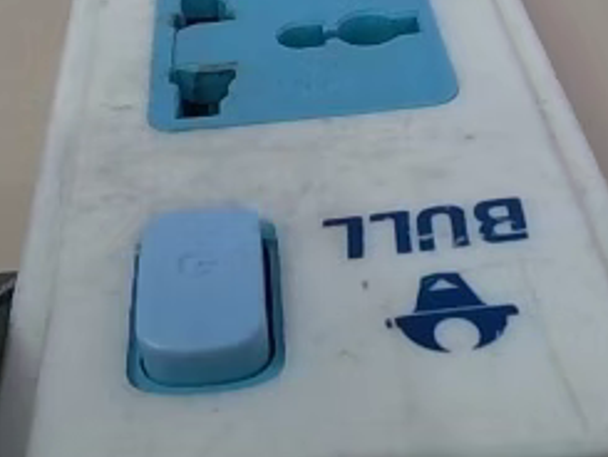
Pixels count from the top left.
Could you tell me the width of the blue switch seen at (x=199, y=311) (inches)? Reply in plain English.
0.4 in or so.

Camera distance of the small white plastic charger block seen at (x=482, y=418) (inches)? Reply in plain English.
2.8 in, roughly.

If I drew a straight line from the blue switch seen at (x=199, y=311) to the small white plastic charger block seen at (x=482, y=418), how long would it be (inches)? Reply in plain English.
roughly 0.9 in

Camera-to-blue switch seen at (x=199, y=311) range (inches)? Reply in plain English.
Around 3.0 in.

